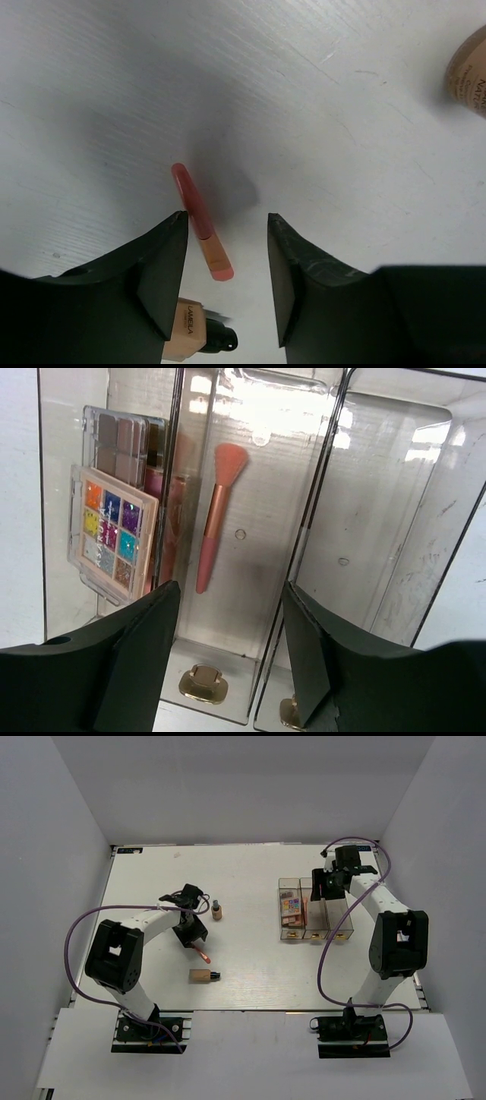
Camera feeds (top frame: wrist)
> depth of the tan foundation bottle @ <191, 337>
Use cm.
20.3 centimetres
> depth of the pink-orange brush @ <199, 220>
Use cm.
16.5 centimetres
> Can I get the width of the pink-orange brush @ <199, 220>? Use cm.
1.1 centimetres
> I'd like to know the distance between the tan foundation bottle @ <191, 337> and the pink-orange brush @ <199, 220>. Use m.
0.094 metres
